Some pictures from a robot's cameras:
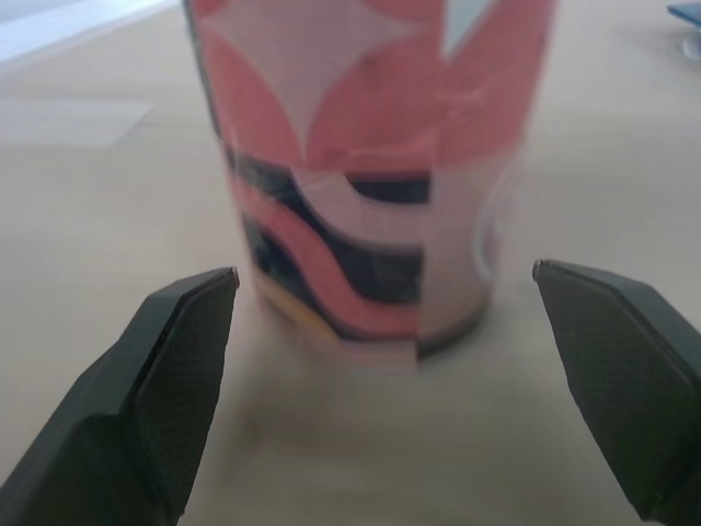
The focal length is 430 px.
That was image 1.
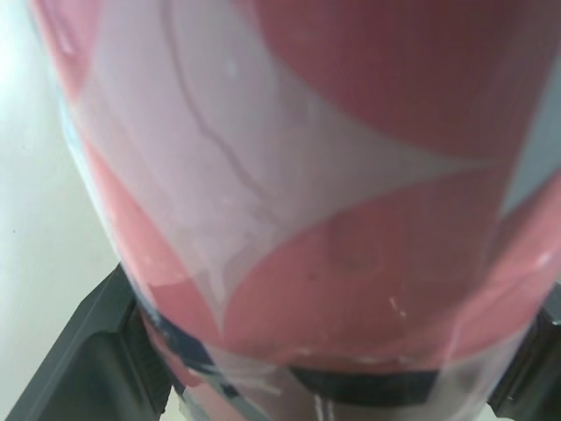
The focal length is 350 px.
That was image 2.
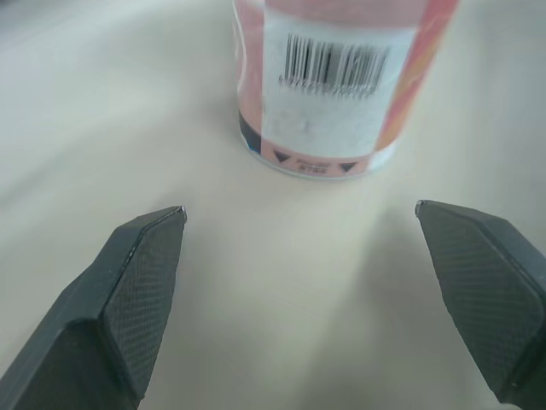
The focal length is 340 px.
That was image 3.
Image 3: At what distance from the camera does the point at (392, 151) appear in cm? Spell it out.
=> twelve centimetres
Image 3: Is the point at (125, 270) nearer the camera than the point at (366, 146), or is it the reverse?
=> the point at (125, 270)
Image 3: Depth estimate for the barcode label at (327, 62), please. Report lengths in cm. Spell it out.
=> eight centimetres
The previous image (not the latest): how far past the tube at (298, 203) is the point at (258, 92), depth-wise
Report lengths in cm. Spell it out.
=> three centimetres
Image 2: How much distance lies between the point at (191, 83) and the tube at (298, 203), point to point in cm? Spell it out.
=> five centimetres
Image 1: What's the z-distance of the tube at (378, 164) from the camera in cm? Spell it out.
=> seven centimetres
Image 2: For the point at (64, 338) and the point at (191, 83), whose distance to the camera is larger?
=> the point at (191, 83)
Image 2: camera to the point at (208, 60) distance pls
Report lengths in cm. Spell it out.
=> nine centimetres
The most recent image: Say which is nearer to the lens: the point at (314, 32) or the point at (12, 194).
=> the point at (314, 32)
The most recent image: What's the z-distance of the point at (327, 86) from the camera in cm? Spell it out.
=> nine centimetres
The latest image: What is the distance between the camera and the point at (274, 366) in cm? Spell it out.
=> eight centimetres
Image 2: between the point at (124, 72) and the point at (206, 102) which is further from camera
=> the point at (124, 72)
